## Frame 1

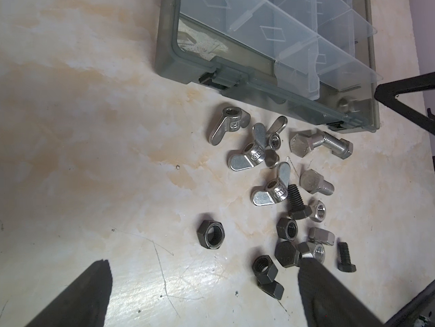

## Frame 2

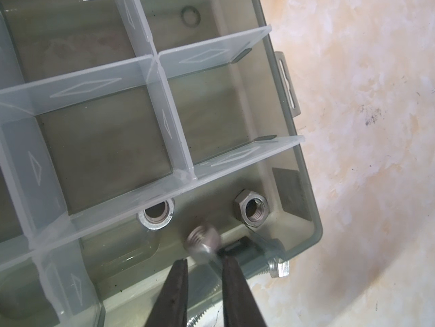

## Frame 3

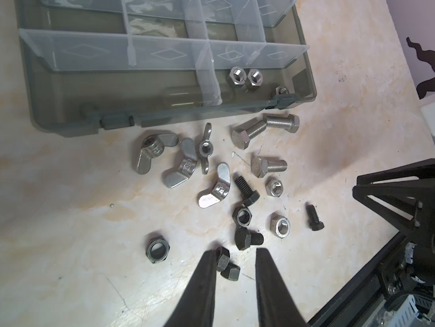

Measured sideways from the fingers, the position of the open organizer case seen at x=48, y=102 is 0.158 m left.
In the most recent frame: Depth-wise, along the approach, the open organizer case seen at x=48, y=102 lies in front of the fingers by 0.107 m.
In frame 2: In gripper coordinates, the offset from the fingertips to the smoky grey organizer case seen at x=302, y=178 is 0.067 m right, 0.002 m up and 0.063 m forward.
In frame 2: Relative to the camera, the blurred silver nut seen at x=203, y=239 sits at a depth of 0.165 m.
